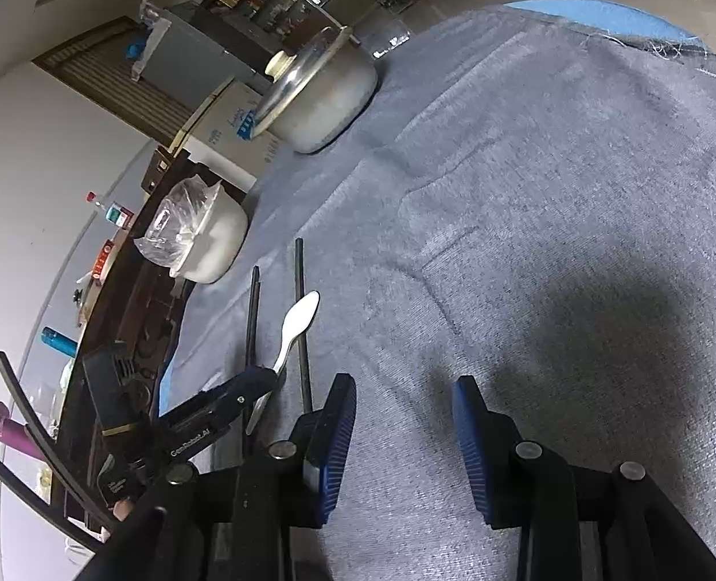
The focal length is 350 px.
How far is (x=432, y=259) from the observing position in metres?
0.220

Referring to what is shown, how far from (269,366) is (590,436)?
27.4 centimetres

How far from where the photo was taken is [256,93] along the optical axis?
229.5 centimetres

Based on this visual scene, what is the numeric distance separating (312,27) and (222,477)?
15.842 feet

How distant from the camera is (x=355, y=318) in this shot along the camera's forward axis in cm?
25.4

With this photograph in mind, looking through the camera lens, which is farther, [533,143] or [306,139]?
[306,139]

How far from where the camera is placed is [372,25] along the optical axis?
3571mm

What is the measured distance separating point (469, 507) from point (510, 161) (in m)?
0.204

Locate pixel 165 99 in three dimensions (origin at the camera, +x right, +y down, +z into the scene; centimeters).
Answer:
(-171.7, -162.6, 239.3)

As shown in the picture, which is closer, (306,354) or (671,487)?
(671,487)

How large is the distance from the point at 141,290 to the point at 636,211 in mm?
812

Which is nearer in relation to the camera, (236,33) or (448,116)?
(448,116)

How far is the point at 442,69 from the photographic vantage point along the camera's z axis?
34.0cm

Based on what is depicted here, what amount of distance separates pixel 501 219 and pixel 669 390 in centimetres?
13.3

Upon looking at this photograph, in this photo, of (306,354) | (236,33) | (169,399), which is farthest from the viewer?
(236,33)

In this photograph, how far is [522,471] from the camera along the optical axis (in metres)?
0.067

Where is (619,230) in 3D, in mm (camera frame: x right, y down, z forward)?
(123, -29, 132)

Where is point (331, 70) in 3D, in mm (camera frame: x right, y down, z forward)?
(-41, -283, 390)

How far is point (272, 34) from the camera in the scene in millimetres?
3381

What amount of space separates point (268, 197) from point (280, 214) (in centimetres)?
11.4

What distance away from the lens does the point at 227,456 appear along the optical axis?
317 mm

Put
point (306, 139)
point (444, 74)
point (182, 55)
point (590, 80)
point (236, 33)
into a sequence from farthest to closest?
point (236, 33) → point (182, 55) → point (306, 139) → point (444, 74) → point (590, 80)

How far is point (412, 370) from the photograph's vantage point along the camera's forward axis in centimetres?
19.5
